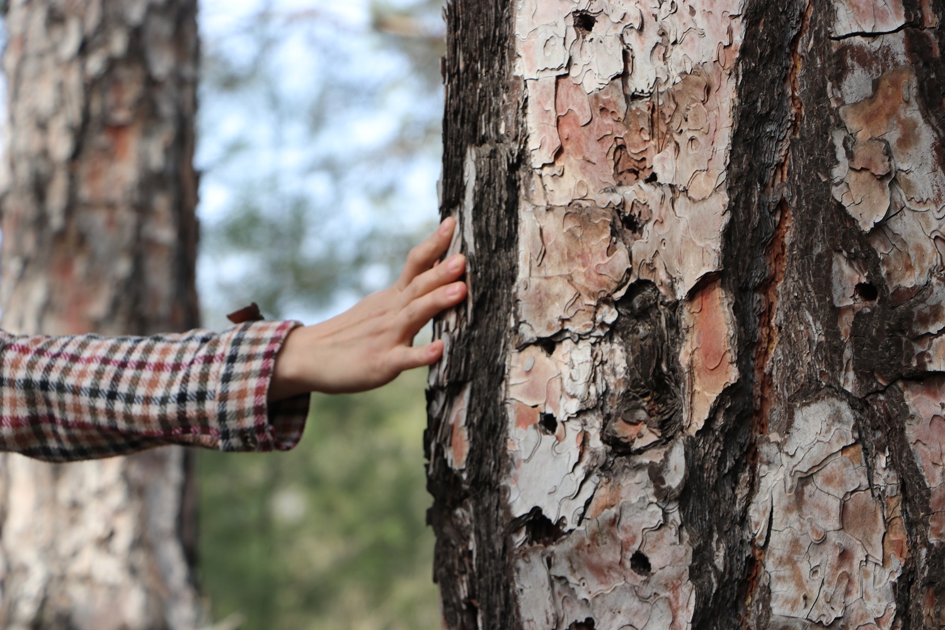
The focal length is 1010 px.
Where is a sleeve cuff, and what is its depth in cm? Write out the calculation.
Location: (253, 391)
Endpoints: (251, 322), (260, 450)
Size in pixels = √((260 - 251)² + (450 - 322)²) = 128 px
Physical size ≈ 9.3 cm
Distance = focal length × physical size / size in pixels = 1010 × 9.3 / 128 = 73.4 cm
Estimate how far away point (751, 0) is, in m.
0.59
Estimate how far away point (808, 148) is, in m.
0.59
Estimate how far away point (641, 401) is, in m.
0.61
